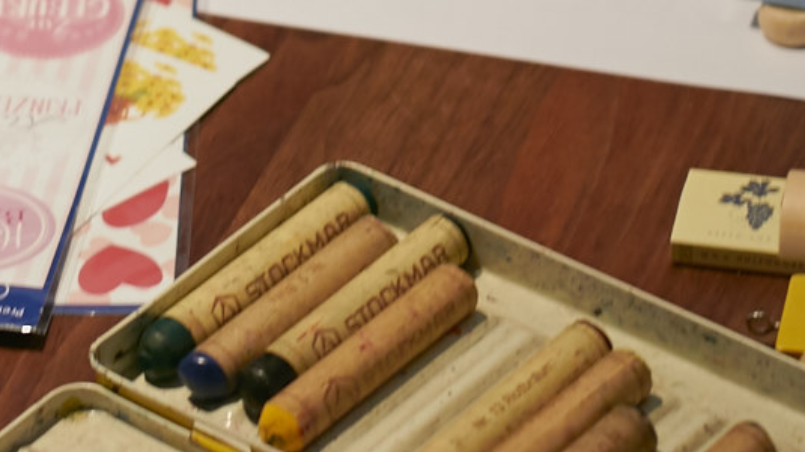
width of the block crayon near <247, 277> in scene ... 0.012 meters
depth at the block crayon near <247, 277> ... 0.836 meters
